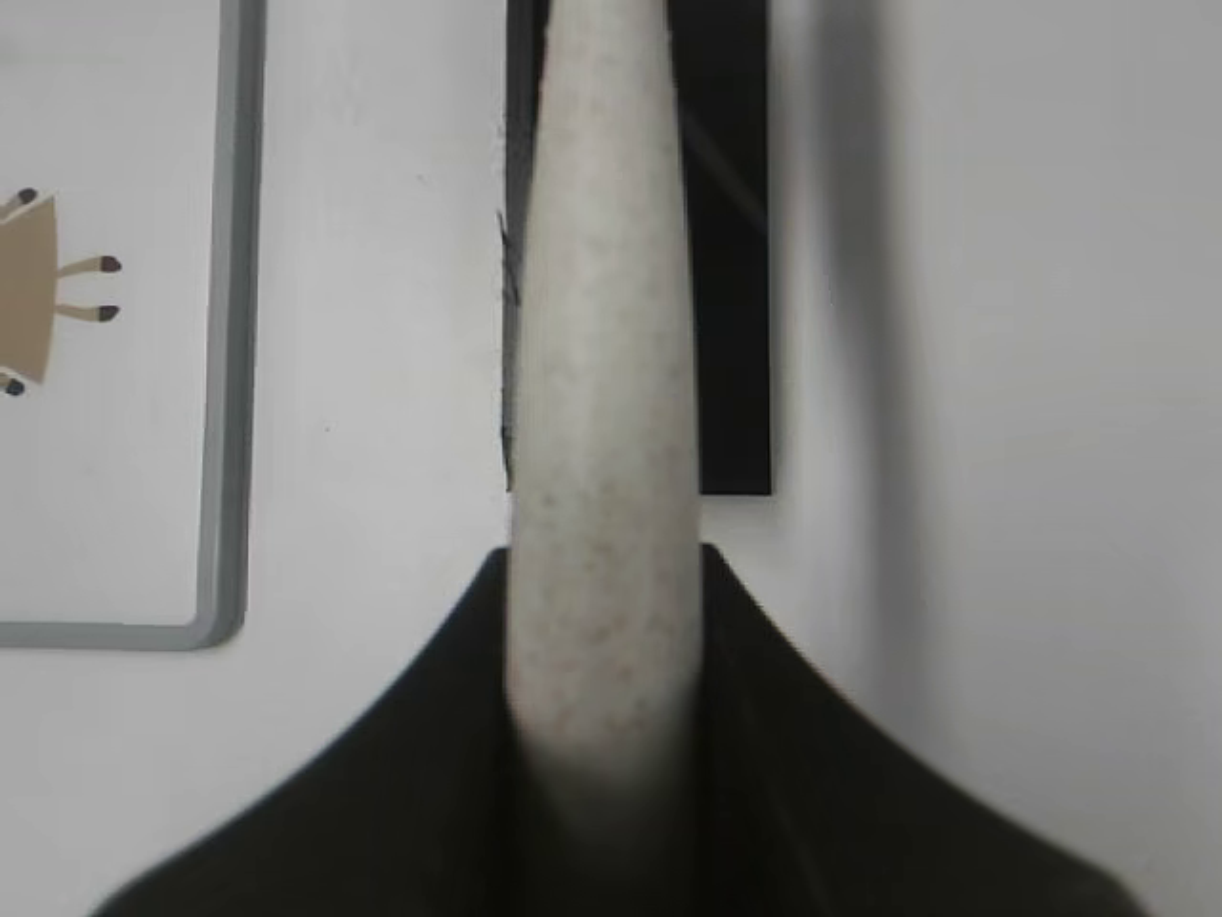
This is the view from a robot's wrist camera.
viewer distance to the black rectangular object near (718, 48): 11.2 in
